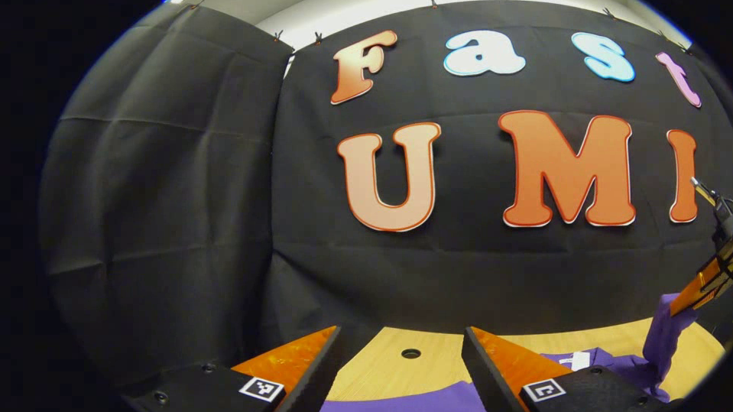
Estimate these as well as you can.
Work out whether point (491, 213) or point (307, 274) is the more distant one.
point (307, 274)
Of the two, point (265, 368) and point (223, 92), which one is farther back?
point (223, 92)
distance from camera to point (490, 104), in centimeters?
58.4
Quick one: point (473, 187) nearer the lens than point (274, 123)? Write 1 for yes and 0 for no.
1
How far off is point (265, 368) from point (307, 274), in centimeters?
90.3
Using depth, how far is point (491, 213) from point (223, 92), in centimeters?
113.5
